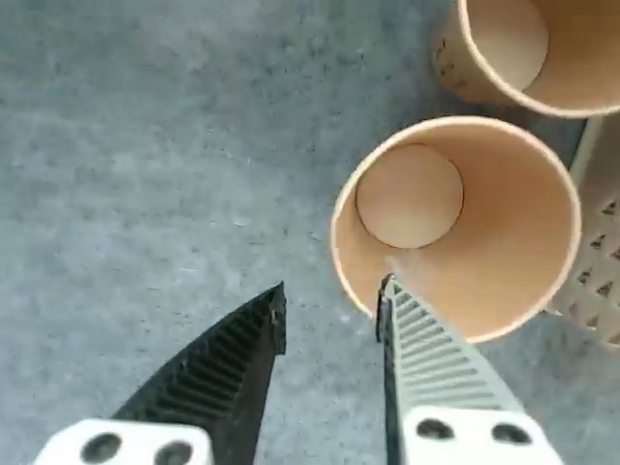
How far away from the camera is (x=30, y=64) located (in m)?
0.216

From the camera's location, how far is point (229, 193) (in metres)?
0.225

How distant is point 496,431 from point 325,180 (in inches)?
6.28

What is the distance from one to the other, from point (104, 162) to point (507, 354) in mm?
236

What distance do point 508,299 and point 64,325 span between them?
22.9 centimetres

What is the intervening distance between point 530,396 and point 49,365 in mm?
274

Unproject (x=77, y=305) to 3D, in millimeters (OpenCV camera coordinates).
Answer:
(-129, 41, 244)

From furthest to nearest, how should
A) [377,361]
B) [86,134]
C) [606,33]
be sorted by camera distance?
[377,361]
[86,134]
[606,33]

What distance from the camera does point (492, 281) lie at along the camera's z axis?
0.553 ft

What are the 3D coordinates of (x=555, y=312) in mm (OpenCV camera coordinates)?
(124, 40, 220)

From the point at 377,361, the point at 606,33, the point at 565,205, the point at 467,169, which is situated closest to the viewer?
the point at 565,205

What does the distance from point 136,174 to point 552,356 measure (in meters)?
0.242

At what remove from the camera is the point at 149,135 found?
220 millimetres

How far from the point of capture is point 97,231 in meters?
0.233

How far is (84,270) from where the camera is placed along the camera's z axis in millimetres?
239

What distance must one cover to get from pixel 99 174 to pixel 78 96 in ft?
0.129

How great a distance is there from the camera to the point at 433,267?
209 mm

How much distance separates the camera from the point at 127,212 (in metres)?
0.230

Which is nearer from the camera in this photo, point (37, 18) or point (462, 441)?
point (462, 441)

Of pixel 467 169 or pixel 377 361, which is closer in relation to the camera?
pixel 467 169

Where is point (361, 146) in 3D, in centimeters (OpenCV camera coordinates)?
(2.6, -4.2, 21.6)

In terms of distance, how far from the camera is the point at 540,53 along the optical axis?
199 millimetres

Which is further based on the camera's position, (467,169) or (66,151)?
(66,151)
